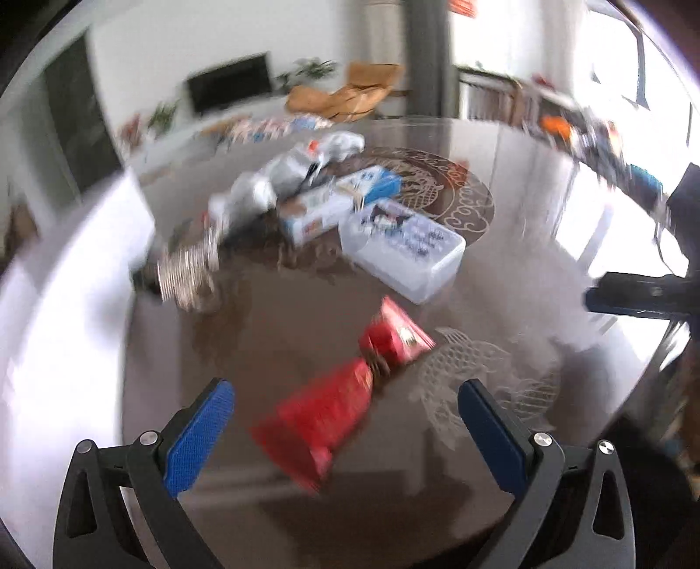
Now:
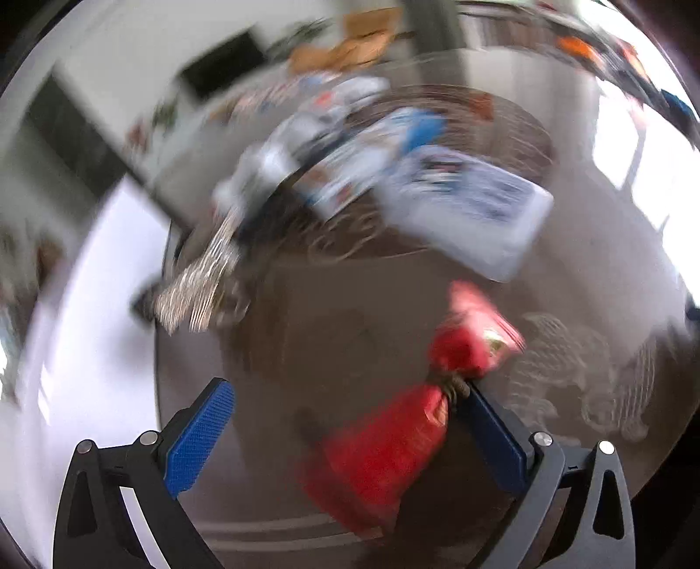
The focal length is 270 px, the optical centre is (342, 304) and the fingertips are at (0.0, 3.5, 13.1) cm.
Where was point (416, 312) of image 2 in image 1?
[353, 317]
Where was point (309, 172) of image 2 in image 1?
[288, 205]
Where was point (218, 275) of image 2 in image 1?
[205, 266]
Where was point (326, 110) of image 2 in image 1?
[310, 156]
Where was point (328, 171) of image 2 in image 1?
[304, 208]
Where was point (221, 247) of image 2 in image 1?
[211, 246]
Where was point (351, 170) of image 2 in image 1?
[322, 209]
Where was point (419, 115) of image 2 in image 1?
[385, 174]
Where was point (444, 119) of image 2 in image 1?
[405, 181]
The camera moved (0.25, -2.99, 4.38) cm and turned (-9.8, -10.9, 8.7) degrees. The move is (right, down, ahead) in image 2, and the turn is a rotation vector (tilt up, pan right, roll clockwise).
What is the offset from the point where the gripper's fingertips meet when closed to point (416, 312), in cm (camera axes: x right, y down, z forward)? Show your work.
Same point in image 1: (353, 317)
Lens distortion: small
Corrected for the turn = (353, 317) rotated by (9.8, 10.9, -8.7) degrees = (404, 265)
Parallax in y = 265 - 312 = -47 px
Pixels from centre = 265 - 304 = -39 px
Depth = (focal length × move down - pixels from centre × move ahead) / parallax = (270 × (-2.99) - (-39) × 4.38) / (-47) = (-807.3 - (-170.82)) / (-47) = -636.48 / (-47) = 13.5 cm
Right of the camera = (x - centre x) × depth / focal length = (416 - 342) × 13.5 / 270 = 3.7 cm
Down from the camera = (y - centre y) × depth / focal length = (312 - 304) × 13.5 / 270 = 0.4 cm
Offset = (right, down, depth) - fingertips = (3.7, 0.4, 13.5) - (0.0, 3.5, 13.1) = (3.7, -3.1, 0.4) cm
Between the fingers? no
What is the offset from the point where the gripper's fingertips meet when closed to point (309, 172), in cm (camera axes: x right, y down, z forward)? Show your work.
Same point in image 1: (288, 205)
Lens distortion: too large to triangulate
Estimated depth ≈ 18.3 cm
Right of the camera ≈ -2.5 cm
Down from the camera ≈ -9.9 cm
Offset = (right, down, depth) - fingertips = (-2.5, -9.9, 18.3) - (0.0, 3.5, 13.1) = (-2.5, -13.4, 5.2) cm
Between the fingers? no
